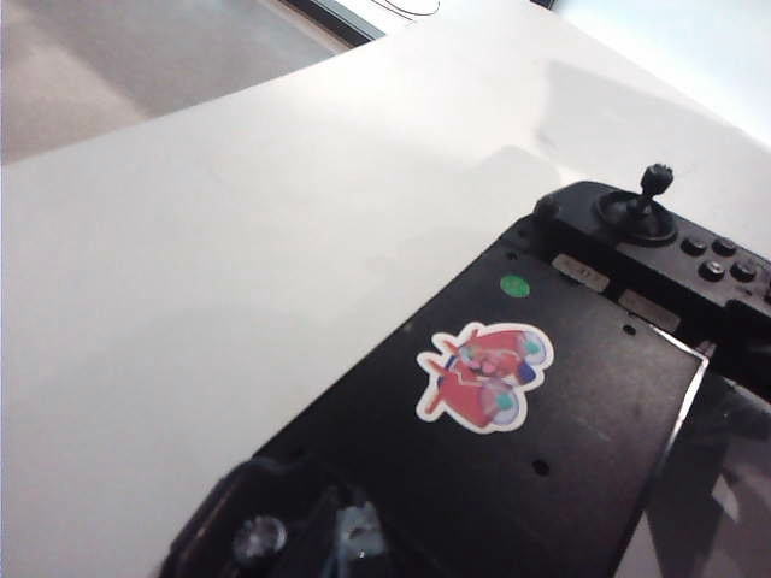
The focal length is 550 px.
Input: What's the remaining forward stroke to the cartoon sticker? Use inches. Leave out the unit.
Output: 2.5
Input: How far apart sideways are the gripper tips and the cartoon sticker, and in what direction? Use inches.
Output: right 1.3
